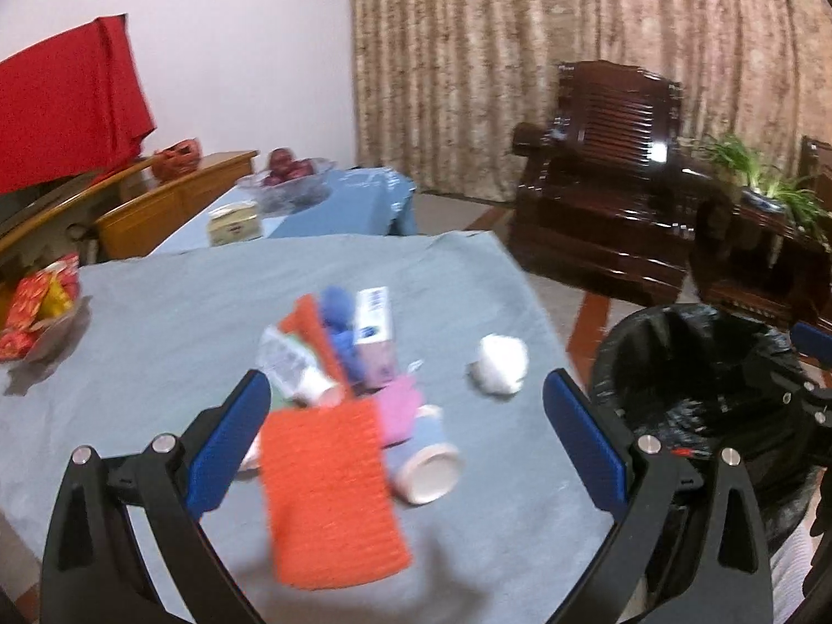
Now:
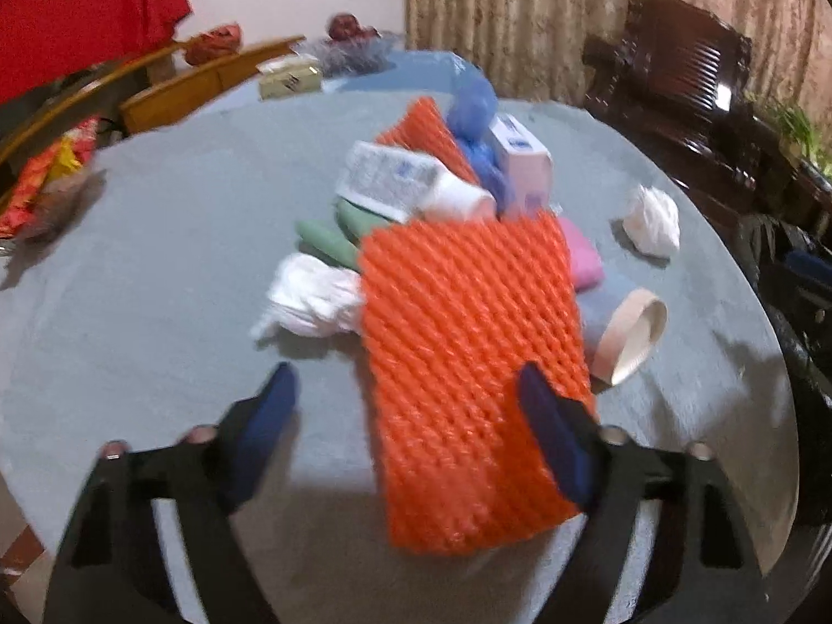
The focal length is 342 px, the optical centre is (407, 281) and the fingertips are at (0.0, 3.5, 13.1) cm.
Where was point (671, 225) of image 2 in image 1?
[506, 370]
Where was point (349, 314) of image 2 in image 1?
[255, 462]
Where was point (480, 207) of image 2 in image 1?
[329, 395]
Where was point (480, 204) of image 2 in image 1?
[328, 393]
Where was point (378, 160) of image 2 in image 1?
[278, 347]
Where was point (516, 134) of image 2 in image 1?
[372, 320]
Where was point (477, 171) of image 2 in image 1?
[338, 358]
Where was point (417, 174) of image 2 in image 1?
[297, 363]
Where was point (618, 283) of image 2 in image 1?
[424, 439]
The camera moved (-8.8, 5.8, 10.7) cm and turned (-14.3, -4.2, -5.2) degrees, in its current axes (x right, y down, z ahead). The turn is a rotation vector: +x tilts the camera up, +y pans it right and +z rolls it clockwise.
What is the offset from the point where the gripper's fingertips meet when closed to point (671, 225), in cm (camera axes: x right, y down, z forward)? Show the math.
Same point in image 1: (506, 370)
Lens distortion: too large to triangulate
Depth by eye ≈ 19.7 cm
Right of the camera ≈ 19.8 cm
Down from the camera ≈ -4.2 cm
From the fingertips = (right, down, depth) − fingertips = (19.8, -4.2, 19.7) − (0.0, 3.5, 13.1) = (19.8, -7.7, 6.6) cm
Between the fingers? no
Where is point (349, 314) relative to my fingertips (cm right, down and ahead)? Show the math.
Same point in image 1: (255, 462)
Lens distortion: too large to triangulate
Depth by eye ≈ 15.0 cm
Right of the camera = (x − centre x) × depth / focal length = (349 − 407) × 15.0 / 342 = -2.5 cm
Down from the camera = (y − centre y) × depth / focal length = (314 − 281) × 15.0 / 342 = 1.4 cm
From the fingertips = (right, down, depth) − fingertips = (-2.5, 1.4, 15.0) − (0.0, 3.5, 13.1) = (-2.5, -2.1, 1.9) cm
Between the fingers? no
